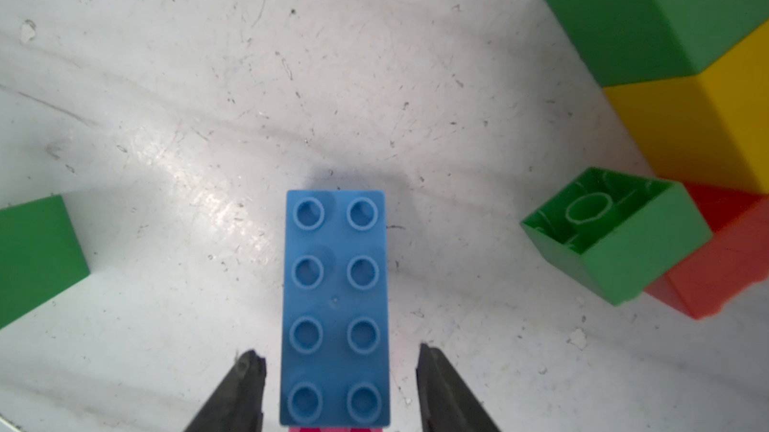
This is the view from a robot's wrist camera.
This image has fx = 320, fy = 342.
depth to the blue brick (meters) ... 0.092
the blue brick measured width (meters) ... 0.030
